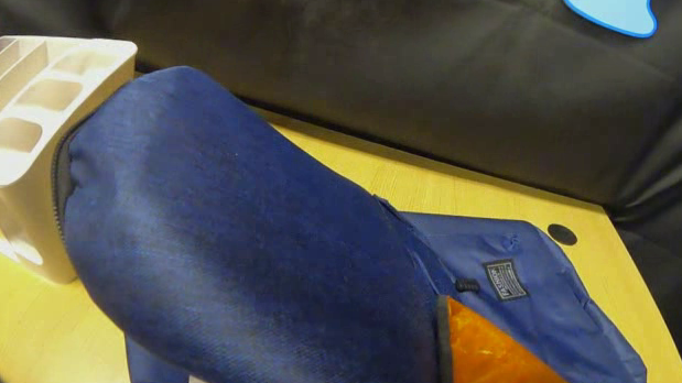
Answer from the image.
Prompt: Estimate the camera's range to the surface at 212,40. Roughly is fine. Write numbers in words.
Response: fifty centimetres

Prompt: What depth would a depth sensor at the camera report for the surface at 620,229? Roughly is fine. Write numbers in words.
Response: fifty-six centimetres

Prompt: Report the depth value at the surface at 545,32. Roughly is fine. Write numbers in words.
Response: thirty-seven centimetres

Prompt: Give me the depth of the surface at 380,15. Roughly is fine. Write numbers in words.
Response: forty-one centimetres

